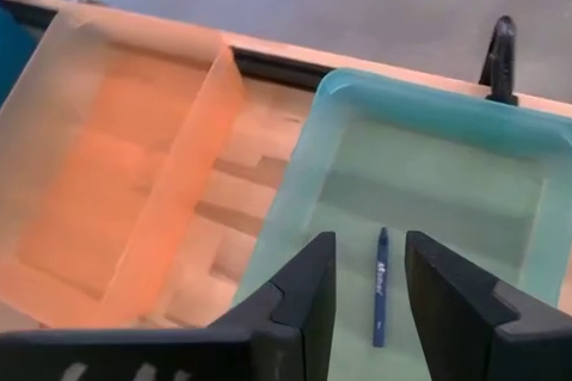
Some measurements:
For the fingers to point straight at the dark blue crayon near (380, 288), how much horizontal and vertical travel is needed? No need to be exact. 2 cm to the right, then 12 cm down
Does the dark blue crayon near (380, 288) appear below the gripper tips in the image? yes
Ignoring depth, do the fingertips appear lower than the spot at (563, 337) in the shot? no
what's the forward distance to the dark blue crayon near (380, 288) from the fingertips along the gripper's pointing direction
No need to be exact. 15 cm
